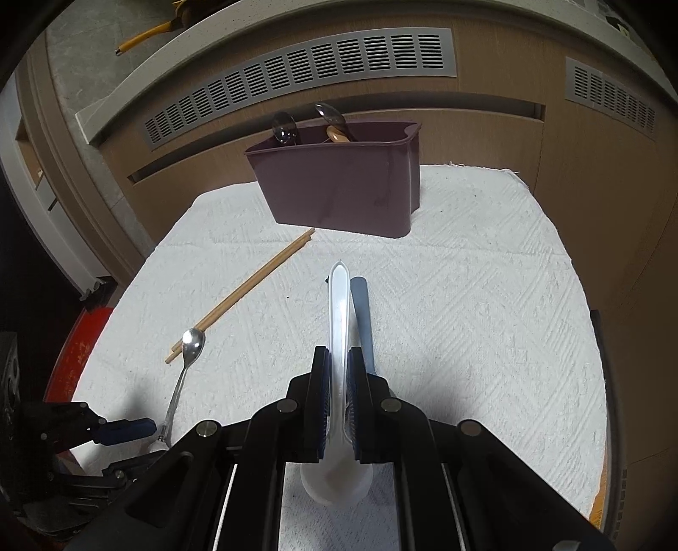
pixel of the small metal spoon:
(184, 368)
distance between point (184, 132) and point (182, 298):
33.6 cm
maroon utensil bin pixel:
(339, 190)
closer to camera (point (470, 343) vs point (500, 226)):
Point (470, 343)
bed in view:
No
